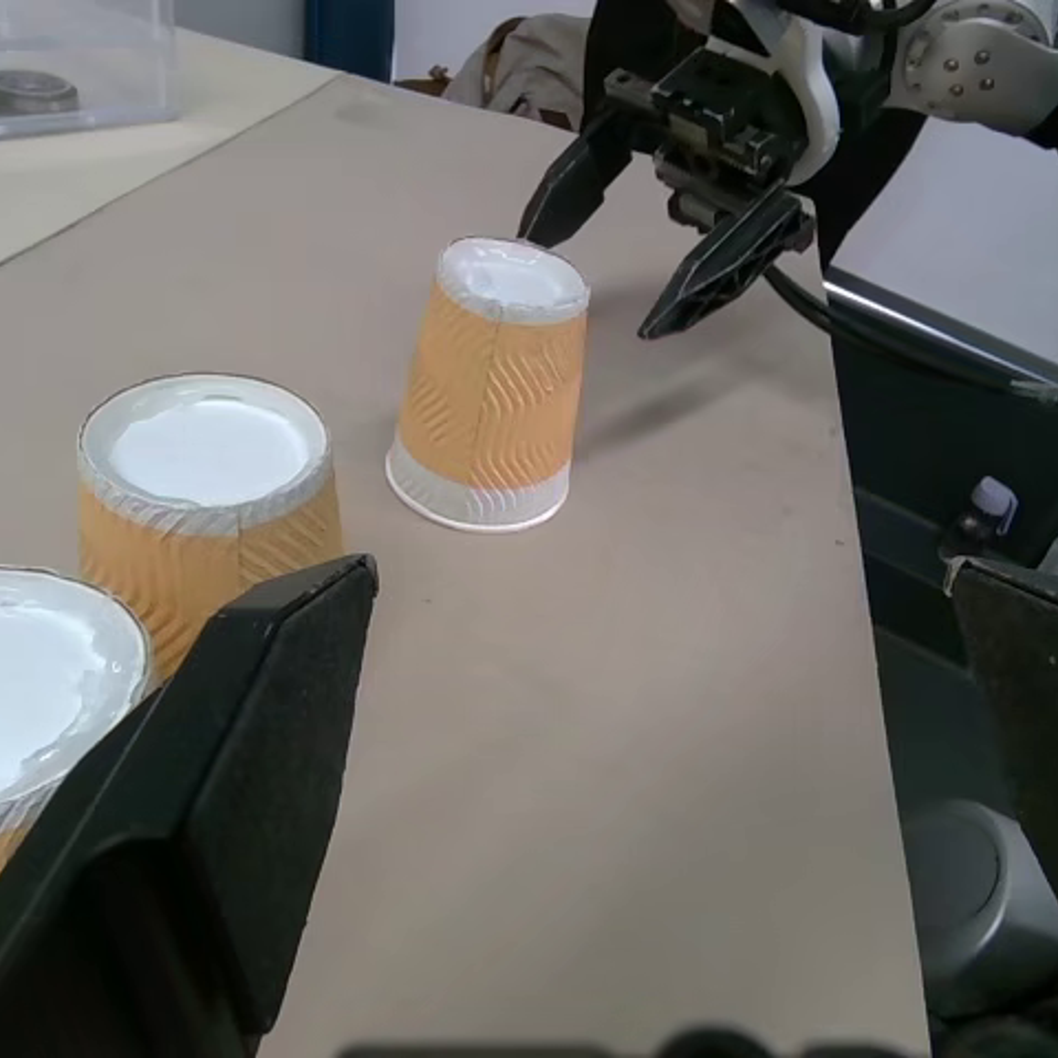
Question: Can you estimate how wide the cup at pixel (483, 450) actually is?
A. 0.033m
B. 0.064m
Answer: B

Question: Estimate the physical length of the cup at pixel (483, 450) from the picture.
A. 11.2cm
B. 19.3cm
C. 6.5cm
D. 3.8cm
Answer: A

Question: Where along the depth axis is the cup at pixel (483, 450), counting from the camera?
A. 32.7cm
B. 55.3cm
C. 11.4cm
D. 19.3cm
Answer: A

